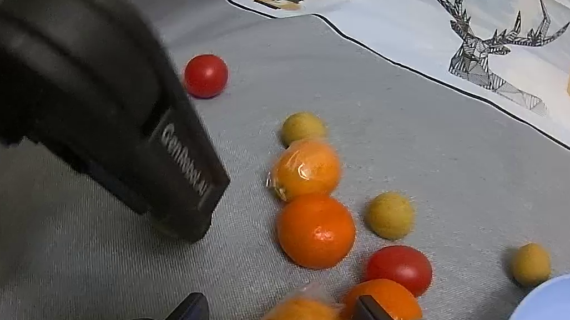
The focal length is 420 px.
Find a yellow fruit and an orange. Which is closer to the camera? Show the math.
Yellow fruit: pixel (388, 213), depth ~ 22.4 cm
Orange: pixel (313, 228), depth ~ 19.8 cm
Compare the depths: 19.8 < 22.4
Closer to the camera: orange
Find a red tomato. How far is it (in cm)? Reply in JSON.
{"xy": [400, 264], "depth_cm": 19.7}
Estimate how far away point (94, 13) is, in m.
0.06
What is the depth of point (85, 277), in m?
0.18
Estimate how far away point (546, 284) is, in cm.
19.5
